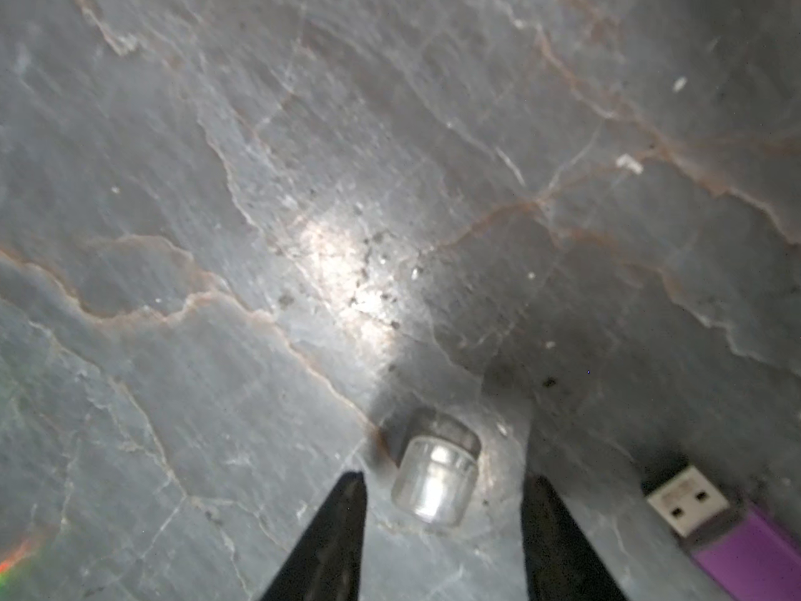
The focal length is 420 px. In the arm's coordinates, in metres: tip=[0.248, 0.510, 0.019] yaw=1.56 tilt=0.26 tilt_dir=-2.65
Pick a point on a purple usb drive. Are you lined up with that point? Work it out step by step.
Purple usb drive: at (730, 538)
Where the gripper would land: (452, 489)
Error right in the image ≈ 0.058 m
Error up in the image ≈ 0.000 m
Image right, in the arm's axes = (cos(yaw), sin(yaw)) = (cos(1.56), sin(1.56)) = (0.011, 1.000)
Image up, in the arm's axes = (-sin(yaw), cos(yaw)) = (-1.000, 0.011)
Move = error right × image right + error up × image up = 0.058 × (0.011, 1.000) + 0.000 × (-1.000, 0.011) = (0.001, 0.058) m
New position = tip + move = (0.248, 0.510) + (0.001, 0.058) = (0.249, 0.568) m
Length of the move = √(0.001² + 0.058²) = 0.058 m
Lined up (within 0.02 m)? 0.058 ≥ 0.02, so no
